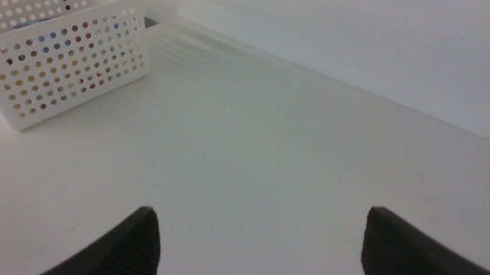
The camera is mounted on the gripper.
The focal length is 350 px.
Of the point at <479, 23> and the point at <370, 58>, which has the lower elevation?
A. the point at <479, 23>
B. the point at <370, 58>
B. the point at <370, 58>
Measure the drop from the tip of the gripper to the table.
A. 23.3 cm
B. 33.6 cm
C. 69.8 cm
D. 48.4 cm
A. 23.3 cm
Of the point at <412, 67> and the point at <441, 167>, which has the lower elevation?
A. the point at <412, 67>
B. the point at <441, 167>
B. the point at <441, 167>
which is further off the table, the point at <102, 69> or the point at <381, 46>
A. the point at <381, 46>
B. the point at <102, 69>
A. the point at <381, 46>
